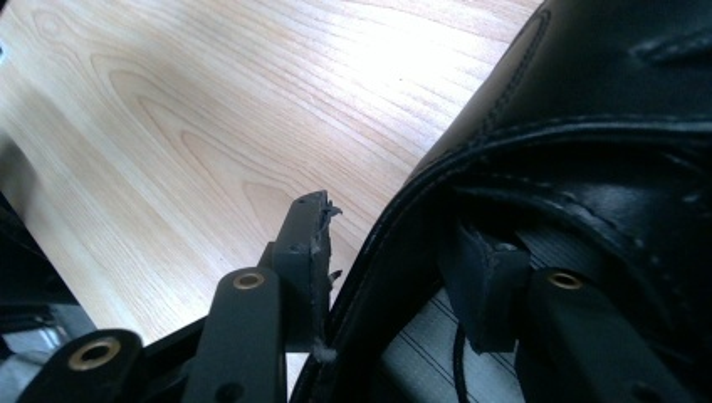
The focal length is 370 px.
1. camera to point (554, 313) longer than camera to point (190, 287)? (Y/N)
N
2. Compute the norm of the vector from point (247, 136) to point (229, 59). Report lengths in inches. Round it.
About 2 inches
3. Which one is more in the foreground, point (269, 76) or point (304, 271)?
Point (304, 271)
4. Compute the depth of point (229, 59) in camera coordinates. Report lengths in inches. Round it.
About 8 inches
